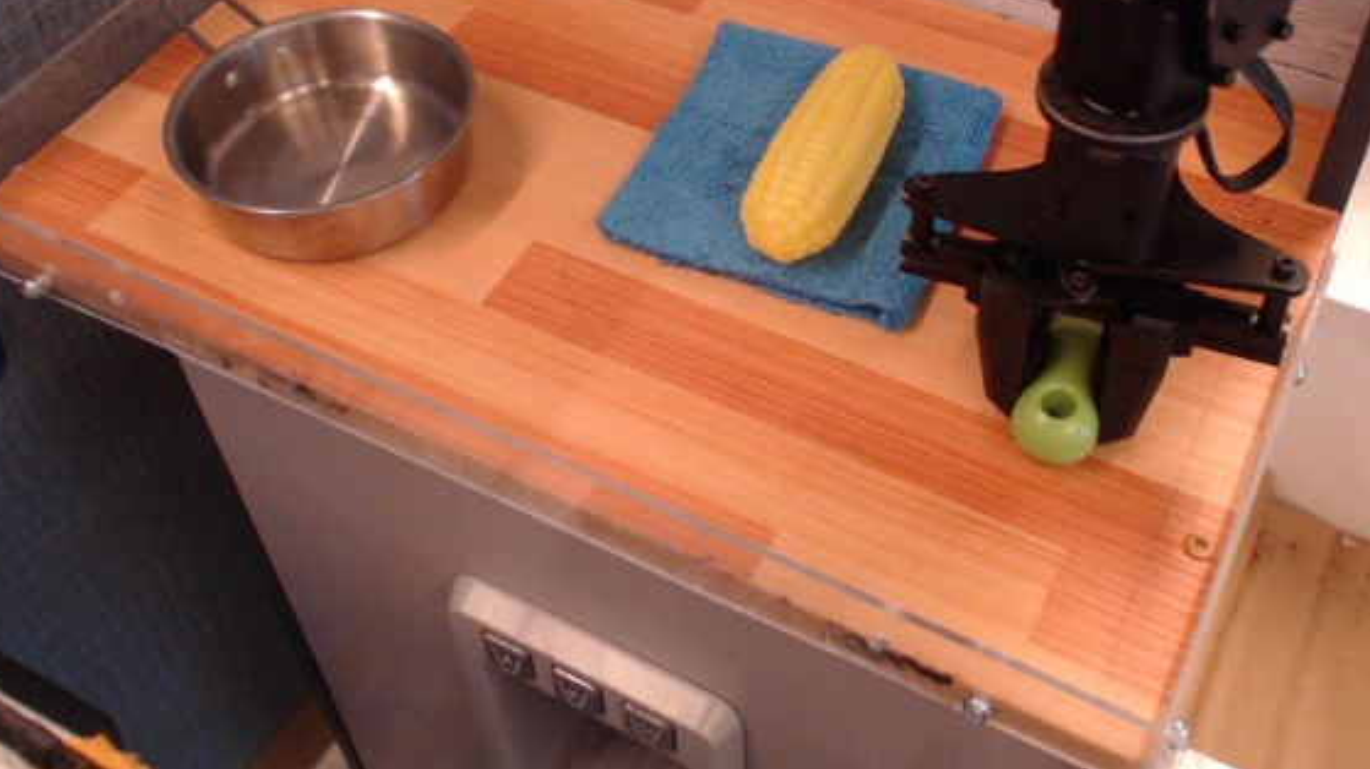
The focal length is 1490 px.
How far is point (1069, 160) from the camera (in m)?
0.358
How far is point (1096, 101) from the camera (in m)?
0.346
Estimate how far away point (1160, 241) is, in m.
0.378
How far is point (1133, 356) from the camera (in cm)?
38.7
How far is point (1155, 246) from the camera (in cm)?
37.7
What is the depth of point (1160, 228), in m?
0.382
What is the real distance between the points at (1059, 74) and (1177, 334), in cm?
7.7
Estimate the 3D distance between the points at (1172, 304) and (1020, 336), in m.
0.041
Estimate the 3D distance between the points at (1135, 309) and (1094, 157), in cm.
5.2
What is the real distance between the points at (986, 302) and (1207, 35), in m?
0.103
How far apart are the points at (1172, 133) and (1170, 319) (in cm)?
6.1
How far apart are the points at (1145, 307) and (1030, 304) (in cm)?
2.9
